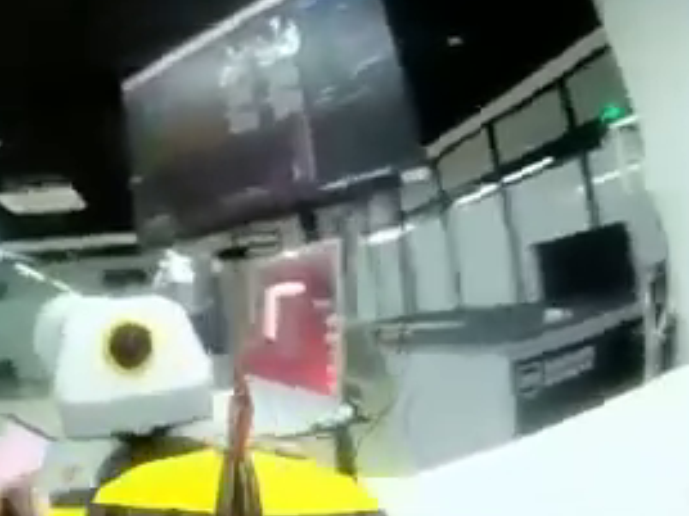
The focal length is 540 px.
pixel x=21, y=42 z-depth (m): 2.3
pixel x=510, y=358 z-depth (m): 2.2
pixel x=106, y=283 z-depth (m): 4.5
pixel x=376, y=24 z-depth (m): 0.7
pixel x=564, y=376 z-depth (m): 2.3
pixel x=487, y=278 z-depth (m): 4.9
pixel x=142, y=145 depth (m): 1.0
